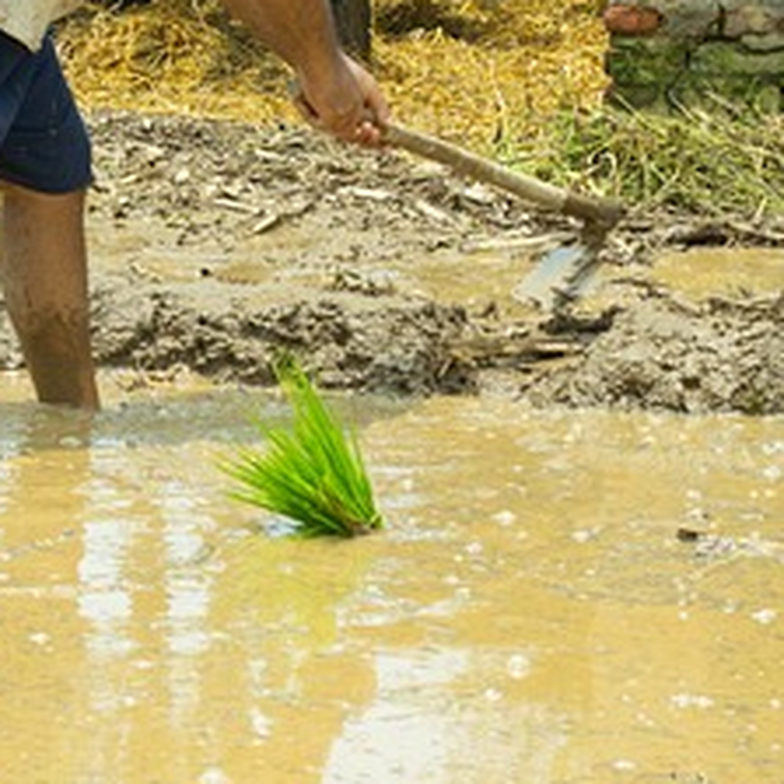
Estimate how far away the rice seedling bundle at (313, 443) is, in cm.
507.8
